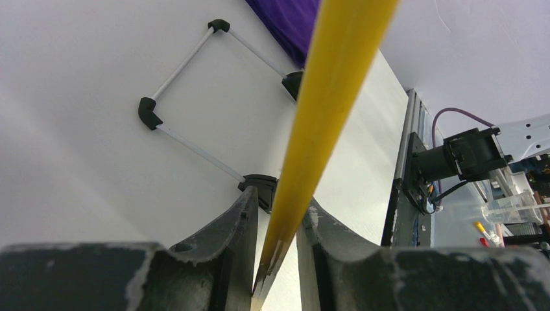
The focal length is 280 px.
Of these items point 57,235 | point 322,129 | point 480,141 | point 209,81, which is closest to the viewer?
point 322,129

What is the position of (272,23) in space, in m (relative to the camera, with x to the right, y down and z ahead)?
(-0.009, -0.176, 0.370)

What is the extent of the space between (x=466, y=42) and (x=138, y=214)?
2.589ft

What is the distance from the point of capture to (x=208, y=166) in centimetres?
24.2

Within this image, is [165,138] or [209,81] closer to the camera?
[165,138]

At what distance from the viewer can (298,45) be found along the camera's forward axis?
0.383 metres

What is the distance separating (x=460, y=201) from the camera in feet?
2.379

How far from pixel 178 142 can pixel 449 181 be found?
66.5cm

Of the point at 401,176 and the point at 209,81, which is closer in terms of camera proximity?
the point at 209,81

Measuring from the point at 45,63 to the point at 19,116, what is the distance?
4.2 centimetres

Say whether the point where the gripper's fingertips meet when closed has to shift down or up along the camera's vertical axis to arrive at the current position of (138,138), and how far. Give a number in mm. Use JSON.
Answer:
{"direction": "up", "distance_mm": 31}

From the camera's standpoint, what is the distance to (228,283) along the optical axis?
62mm

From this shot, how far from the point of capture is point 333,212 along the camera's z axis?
1.112 feet

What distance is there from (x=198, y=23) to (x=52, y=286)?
1.011ft

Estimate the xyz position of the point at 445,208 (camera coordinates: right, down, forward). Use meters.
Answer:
(0.374, 0.118, 0.625)

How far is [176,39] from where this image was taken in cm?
26.4

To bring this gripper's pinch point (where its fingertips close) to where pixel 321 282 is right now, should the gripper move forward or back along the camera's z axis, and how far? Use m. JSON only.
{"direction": "back", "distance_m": 0.089}

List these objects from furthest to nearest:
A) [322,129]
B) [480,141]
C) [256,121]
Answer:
[480,141] > [256,121] > [322,129]

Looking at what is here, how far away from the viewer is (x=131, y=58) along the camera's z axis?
0.739ft

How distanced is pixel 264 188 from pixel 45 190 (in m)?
0.160

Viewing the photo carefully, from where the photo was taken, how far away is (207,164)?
24.2 cm

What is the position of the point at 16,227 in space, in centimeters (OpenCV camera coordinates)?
(-13.9, 3.8, 14.7)

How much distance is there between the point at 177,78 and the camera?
0.822 feet

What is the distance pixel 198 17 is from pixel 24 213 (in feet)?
0.773

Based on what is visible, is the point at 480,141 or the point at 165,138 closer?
the point at 165,138

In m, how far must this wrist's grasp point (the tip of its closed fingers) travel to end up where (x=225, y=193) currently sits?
0.107

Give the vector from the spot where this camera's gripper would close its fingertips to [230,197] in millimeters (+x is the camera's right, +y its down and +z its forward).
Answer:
(-41, 18, 97)
